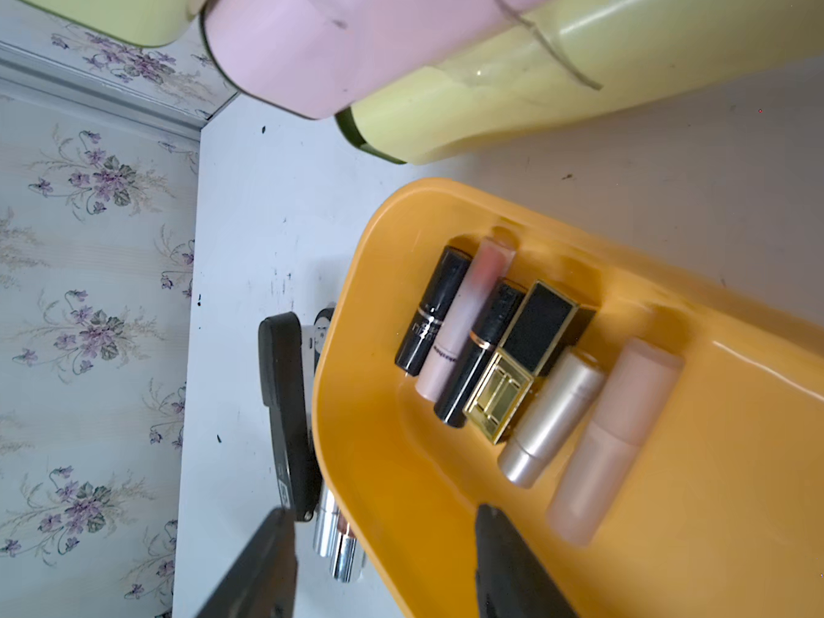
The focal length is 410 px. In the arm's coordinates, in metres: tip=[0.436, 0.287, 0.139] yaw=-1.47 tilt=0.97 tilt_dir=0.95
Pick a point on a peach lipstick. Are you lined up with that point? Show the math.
Peach lipstick: at (612, 440)
Where the gripper would land if it went straight down: (581, 452)
Offset right in the picture ≈ 0.012 m
Offset up in the picture ≈ 0.006 m
Picture right, in the arm's axes = (cos(yaw), sin(yaw)) = (cos(-1.47), sin(-1.47)) = (0.101, -0.995)
Picture up, in the arm's axes = (-sin(yaw), cos(yaw)) = (0.995, 0.101)
Move = offset right · picture right + offset up · picture up = 0.012 · (0.101, -0.995) + 0.006 · (0.995, 0.101) = (0.007, -0.011) m
New position = tip + move = (0.436, 0.287) + (0.007, -0.011) = (0.443, 0.276) m
Length of the move = √(0.007² + (-0.011)²) = 0.013 m
Lined up (within 0.02 m)? 0.013 < 0.02, so yes
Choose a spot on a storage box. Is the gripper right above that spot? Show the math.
Storage box: at (740, 505)
Where the gripper would land if it went straight down: (581, 452)
Offset right in the picture ≈ 0.046 m
Offset up in the picture ≈ -0.012 m
Picture right, in the arm's axes = (cos(yaw), sin(yaw)) = (cos(-1.47), sin(-1.47)) = (0.101, -0.995)
Picture up, in the arm's axes = (-sin(yaw), cos(yaw)) = (0.995, 0.101)
Move = offset right · picture right + offset up · picture up = 0.046 · (0.101, -0.995) + (-0.012) · (0.995, 0.101) = (-0.007, -0.047) m
New position = tip + move = (0.436, 0.287) + (-0.007, -0.047) = (0.429, 0.240) m
Length of the move = √((-0.007)² + (-0.047)²) = 0.048 m
Lined up (within 0.02 m)? 0.048 ≥ 0.02, so no
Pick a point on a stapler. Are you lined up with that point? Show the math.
Stapler: at (285, 390)
Where the gripper would land if it went straight down: (581, 452)
Offset right in the picture ≈ -0.201 m
Offset up in the picture ≈ 0.009 m
Picture right, in the arm's axes = (cos(yaw), sin(yaw)) = (cos(-1.47), sin(-1.47)) = (0.101, -0.995)
Picture up, in the arm's axes = (-sin(yaw), cos(yaw)) = (0.995, 0.101)
Move = offset right · picture right + offset up · picture up = -0.201 · (0.101, -0.995) + 0.009 · (0.995, 0.101) = (-0.011, 0.201) m
New position = tip + move = (0.436, 0.287) + (-0.011, 0.201) = (0.425, 0.488) m
Length of the move = √((-0.011)² + 0.201²) = 0.201 m
Lined up (within 0.02 m)? 0.201 ≥ 0.02, so no
